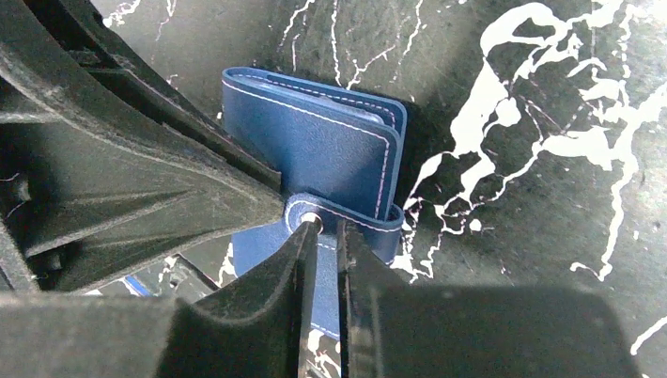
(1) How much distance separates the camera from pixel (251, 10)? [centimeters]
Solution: It's 15.3 centimeters away.
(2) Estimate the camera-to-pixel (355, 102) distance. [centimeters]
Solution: Roughly 14.3 centimeters.
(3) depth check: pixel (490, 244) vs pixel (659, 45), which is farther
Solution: Pixel (490, 244) is the farther one.
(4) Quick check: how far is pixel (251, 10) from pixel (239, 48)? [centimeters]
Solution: Straight line: 1.7 centimeters.
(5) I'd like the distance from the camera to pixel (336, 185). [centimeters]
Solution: Approximately 14.7 centimeters.
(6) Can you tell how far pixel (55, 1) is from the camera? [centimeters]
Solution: It's 10.0 centimeters away.
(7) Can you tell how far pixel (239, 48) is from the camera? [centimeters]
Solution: About 16.4 centimeters from the camera.
